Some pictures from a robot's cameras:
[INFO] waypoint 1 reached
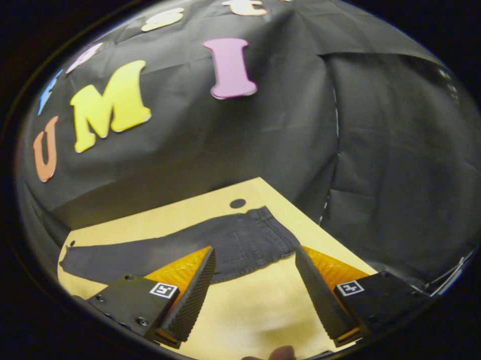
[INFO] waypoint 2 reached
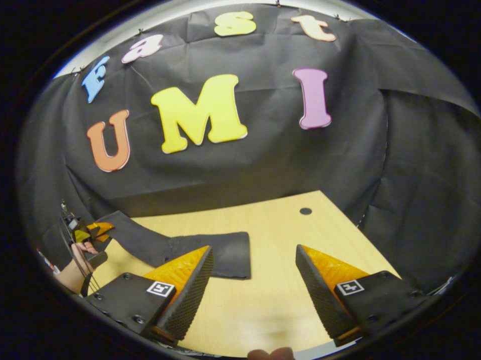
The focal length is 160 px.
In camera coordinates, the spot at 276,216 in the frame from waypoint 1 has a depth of 417 mm.
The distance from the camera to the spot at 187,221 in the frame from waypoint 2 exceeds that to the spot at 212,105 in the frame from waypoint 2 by 188 mm.
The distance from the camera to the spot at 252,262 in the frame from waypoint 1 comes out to 270 mm.
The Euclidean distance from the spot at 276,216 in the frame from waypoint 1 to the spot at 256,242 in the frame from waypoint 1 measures 123 mm.
